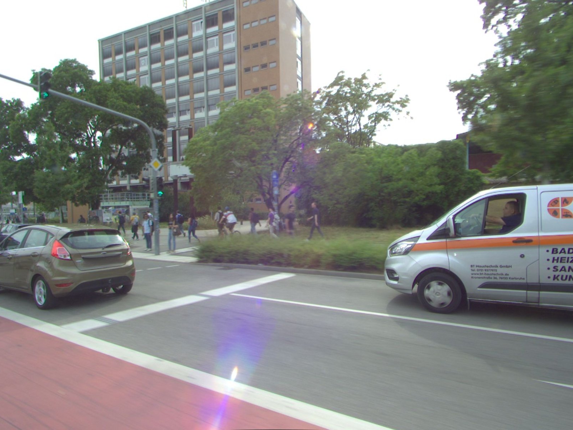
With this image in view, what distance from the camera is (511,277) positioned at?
5163 mm

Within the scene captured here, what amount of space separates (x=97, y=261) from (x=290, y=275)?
488 cm

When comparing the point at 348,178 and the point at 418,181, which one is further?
the point at 418,181

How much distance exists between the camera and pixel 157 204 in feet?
149

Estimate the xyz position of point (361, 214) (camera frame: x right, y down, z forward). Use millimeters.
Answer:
(5299, -30, 25286)

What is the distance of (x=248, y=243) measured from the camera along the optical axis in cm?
1118

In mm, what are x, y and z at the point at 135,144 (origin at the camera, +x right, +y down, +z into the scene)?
(-19260, -8599, 44369)

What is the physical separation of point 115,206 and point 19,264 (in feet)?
108

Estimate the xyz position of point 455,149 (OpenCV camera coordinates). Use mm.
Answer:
(11833, -4390, 25219)

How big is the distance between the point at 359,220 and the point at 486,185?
908 cm

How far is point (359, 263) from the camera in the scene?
30.7ft

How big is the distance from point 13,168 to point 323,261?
44967mm

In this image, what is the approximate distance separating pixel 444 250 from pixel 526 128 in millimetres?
4671

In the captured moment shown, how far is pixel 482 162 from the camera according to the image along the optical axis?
46.1m

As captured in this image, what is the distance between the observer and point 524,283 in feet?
16.7

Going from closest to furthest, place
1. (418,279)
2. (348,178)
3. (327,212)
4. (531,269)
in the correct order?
1. (531,269)
2. (418,279)
3. (348,178)
4. (327,212)

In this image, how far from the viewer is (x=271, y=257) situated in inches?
427

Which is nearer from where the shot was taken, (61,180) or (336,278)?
(336,278)

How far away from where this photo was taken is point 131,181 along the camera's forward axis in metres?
73.1

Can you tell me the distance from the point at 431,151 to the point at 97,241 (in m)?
19.3

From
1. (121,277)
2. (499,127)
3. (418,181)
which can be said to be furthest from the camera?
(418,181)

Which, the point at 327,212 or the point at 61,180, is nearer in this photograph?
the point at 61,180

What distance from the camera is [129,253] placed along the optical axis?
21.2ft
